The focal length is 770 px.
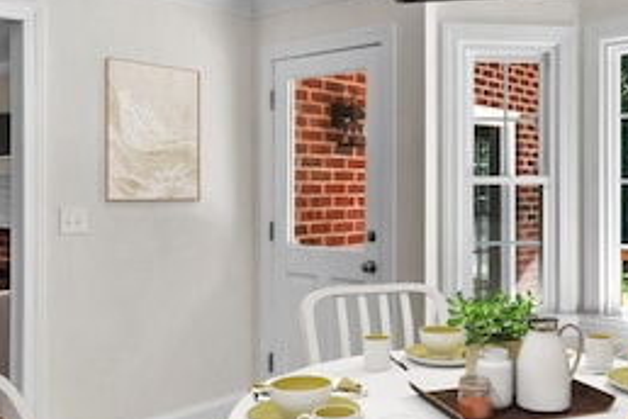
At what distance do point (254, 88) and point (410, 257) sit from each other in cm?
143

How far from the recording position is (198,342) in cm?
424

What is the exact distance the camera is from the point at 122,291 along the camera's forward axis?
3922 millimetres

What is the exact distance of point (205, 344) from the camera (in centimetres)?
428

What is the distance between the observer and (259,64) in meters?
4.38

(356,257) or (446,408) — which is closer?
(446,408)

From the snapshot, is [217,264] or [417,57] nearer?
[417,57]

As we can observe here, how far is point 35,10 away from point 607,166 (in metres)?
2.69

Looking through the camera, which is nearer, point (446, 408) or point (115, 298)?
point (446, 408)

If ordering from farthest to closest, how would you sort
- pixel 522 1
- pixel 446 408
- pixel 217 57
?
pixel 217 57 > pixel 522 1 > pixel 446 408

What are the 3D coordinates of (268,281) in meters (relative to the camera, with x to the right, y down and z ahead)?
(-0.23, 0.39, 4.38)

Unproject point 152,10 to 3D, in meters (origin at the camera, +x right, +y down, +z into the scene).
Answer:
(-0.79, -1.01, 3.98)

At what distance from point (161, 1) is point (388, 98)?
4.18 ft

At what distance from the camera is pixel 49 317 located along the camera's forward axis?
12.0 ft

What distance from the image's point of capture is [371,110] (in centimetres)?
386

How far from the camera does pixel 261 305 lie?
443 centimetres

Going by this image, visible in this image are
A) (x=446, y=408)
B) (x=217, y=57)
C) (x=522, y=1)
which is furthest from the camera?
(x=217, y=57)

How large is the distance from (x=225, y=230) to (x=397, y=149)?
3.79ft

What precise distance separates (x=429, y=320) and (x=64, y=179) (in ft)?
6.04

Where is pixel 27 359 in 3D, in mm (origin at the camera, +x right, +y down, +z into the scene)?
(-1217, 643, 3589)

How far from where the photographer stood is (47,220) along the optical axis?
3.64m

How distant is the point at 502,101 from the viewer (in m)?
3.66

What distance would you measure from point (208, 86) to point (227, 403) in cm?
173
